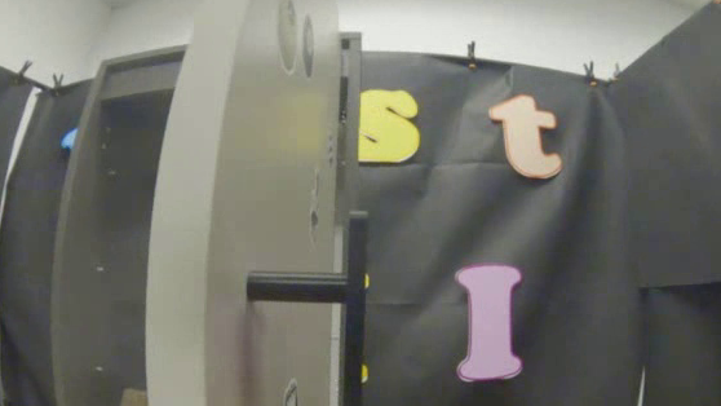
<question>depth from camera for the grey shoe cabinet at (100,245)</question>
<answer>Approximately 539 mm.</answer>
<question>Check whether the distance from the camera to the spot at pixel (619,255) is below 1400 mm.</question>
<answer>Yes.</answer>
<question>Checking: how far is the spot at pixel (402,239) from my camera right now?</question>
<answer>Approximately 1060 mm.</answer>
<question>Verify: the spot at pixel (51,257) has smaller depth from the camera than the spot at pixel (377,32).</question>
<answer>Yes.</answer>
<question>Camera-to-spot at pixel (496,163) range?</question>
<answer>Approximately 1100 mm.</answer>
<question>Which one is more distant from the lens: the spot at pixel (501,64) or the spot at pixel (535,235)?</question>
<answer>The spot at pixel (501,64).</answer>
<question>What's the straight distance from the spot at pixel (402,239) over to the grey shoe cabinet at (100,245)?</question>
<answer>Approximately 716 mm.</answer>
